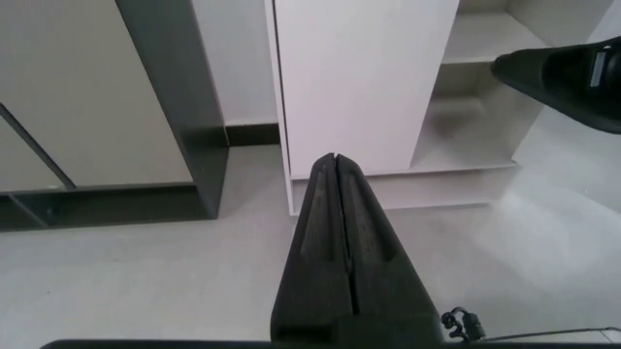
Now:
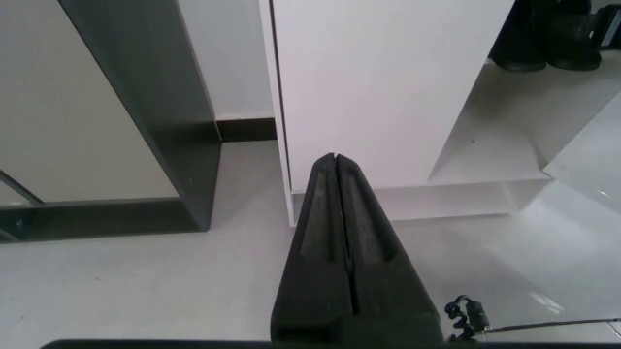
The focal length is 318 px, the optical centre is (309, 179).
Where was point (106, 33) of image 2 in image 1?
[147, 34]
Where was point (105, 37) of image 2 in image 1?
[146, 37]
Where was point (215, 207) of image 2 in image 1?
[223, 200]
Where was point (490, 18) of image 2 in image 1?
[441, 19]
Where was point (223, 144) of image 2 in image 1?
[230, 149]
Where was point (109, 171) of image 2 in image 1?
[136, 155]
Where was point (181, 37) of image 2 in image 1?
[200, 49]
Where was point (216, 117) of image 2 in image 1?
[225, 123]
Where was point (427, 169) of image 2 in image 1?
[408, 155]
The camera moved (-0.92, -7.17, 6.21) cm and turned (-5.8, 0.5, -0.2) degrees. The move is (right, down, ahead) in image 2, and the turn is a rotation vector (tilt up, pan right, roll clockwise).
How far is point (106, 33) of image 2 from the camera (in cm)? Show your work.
Same point in image 1: (147, 34)
Lens distortion: small
Without the rotation = (147, 34) rotated by (5.8, -0.5, 0.2) degrees = (135, -8)
Parallax in y = -8 - 33 = -41 px
Pixels from centre = -8 - 179 = -187 px
Depth = (focal length * move down - pixels from centre * move ahead) / parallax = (318 * (-7.17) - (-187) * 6.21) / (-41) = (-2280.06 - (-1161.27)) / (-41) = -1118.79 / (-41) = 27.3 cm
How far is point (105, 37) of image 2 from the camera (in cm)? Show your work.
Same point in image 1: (146, 37)
Lens distortion: small
Without the rotation = (146, 37) rotated by (5.8, -0.5, 0.2) degrees = (134, -5)
Parallax in y = -5 - 37 = -42 px
Pixels from centre = -5 - 179 = -184 px
Depth = (focal length * move down - pixels from centre * move ahead) / parallax = (318 * (-7.17) - (-184) * 6.21) / (-42) = (-2280.06 - (-1142.64)) / (-42) = -1137.42 / (-42) = 27.1 cm
